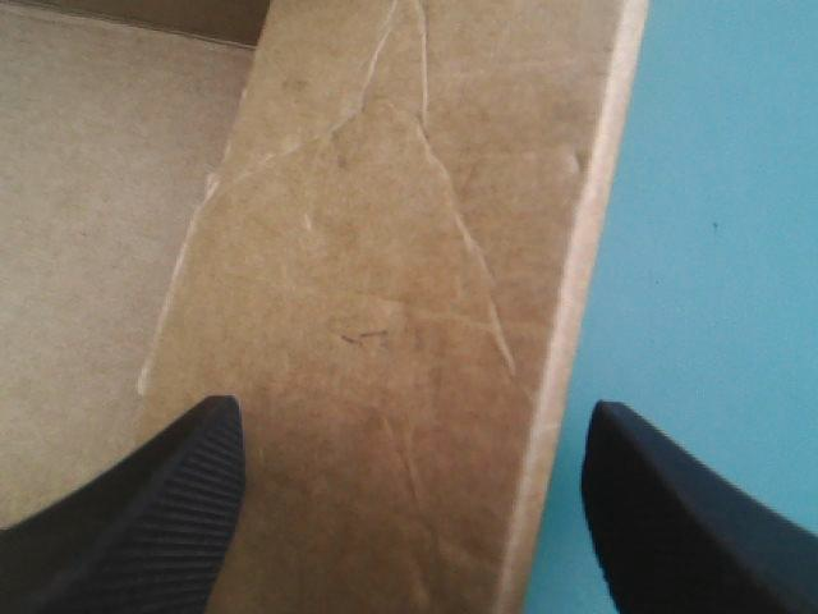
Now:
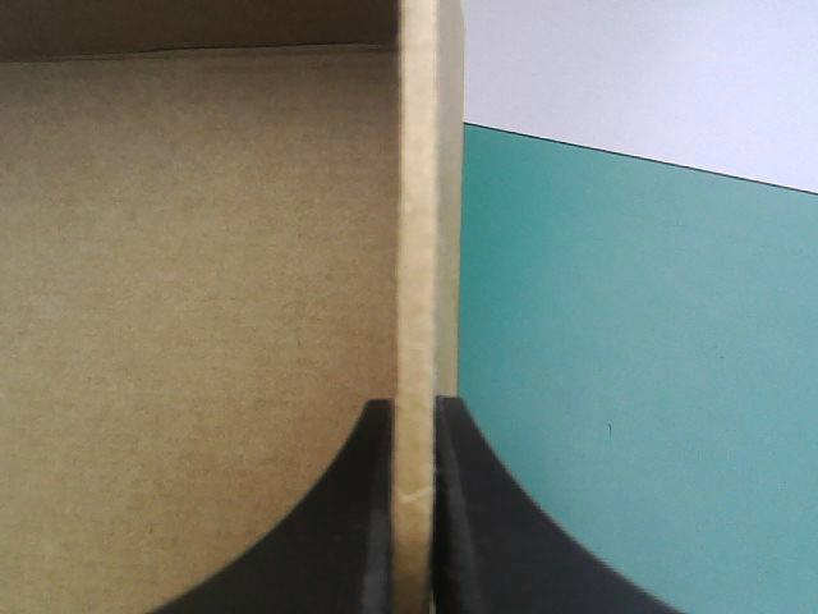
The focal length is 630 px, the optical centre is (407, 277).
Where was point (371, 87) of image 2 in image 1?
out of view
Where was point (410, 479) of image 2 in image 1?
moved
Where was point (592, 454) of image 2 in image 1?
[656, 276]
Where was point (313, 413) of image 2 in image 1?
out of view
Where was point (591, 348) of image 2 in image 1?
[665, 64]
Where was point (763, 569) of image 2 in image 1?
out of view
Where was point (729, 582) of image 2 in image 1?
out of view
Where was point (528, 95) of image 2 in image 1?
out of view
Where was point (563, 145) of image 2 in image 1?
out of view
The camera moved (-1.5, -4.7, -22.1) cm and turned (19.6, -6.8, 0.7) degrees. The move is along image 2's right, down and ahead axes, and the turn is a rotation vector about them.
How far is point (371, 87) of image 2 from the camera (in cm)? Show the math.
Match in image 1: out of view, so can't triangulate
Estimated depth ~ 19.4 cm
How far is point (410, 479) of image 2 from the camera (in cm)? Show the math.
Match in image 1: it moved, so can't triangulate
Estimated depth ~ 8.8 cm
